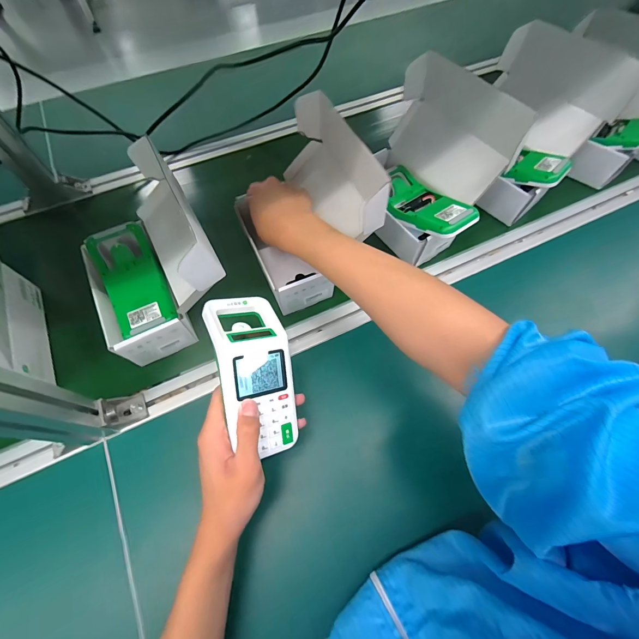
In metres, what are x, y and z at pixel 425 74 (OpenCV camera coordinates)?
(0.151, -0.349, 0.461)

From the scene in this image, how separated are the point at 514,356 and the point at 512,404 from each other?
3.7 cm

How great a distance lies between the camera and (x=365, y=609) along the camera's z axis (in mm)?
304

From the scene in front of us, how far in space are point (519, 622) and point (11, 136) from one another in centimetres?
83.6

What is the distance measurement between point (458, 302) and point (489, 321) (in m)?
0.03

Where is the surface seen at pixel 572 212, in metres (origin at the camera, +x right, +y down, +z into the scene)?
(0.486, -0.205, 0.621)

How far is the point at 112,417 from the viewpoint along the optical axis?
1.351 feet

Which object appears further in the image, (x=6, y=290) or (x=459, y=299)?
(x=6, y=290)

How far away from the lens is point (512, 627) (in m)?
0.23

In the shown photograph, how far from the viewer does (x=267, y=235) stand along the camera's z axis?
41.3 cm

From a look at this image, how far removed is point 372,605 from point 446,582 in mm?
72

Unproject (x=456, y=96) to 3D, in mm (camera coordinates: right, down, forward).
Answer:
(191, -312, 453)

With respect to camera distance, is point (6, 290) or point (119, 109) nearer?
point (6, 290)

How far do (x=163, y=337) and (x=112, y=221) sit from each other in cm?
48.9

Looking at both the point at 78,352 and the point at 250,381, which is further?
the point at 78,352

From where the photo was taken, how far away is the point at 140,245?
0.46m

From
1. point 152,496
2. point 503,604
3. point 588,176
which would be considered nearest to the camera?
point 503,604

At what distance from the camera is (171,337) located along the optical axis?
43.0 cm

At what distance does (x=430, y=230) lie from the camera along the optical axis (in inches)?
17.93

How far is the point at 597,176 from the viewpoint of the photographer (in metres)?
0.61

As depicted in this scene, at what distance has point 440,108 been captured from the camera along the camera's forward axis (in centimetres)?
47.9

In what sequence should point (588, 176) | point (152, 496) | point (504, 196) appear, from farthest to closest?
1. point (152, 496)
2. point (588, 176)
3. point (504, 196)

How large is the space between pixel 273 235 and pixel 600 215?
2.118 feet
